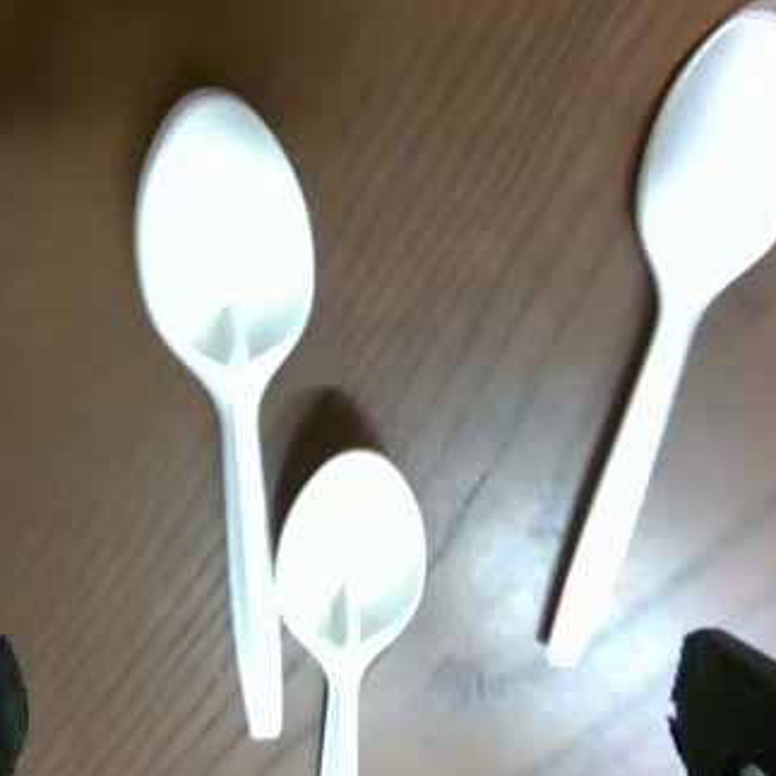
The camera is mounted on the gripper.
(1) How far are you from the white utensil located at (354,532)? Measure from the fingertips. Use cm. Return JSON.
Solution: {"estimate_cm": 9.8}
(2) How deep is the white spoon located at (729,152) relative to the fingertips, in the gripper's pointing direction? Use cm. Return JSON.
Solution: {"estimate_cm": 11.2}
(3) Is the white spoon located at (729,152) sitting left or right of the fingertips? Return JSON.
Solution: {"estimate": "right"}
(4) What's the gripper-frame vertical offset between the gripper's line and the white spoon located at (729,152)? Use cm. Return JSON. Positive means down.
Solution: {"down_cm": -5.1}
